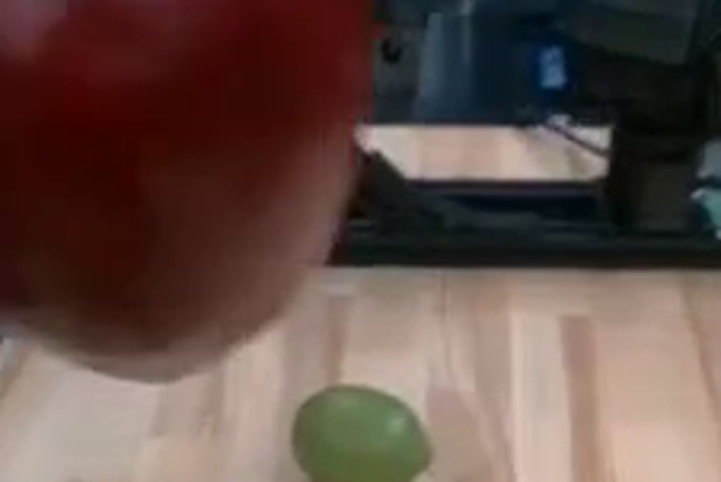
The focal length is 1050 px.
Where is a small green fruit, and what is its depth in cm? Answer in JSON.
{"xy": [358, 442], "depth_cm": 43.8}
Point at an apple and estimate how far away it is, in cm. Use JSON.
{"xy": [59, 68], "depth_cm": 10.7}
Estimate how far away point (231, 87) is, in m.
0.115
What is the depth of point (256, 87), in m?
0.117
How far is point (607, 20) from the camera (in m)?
0.510
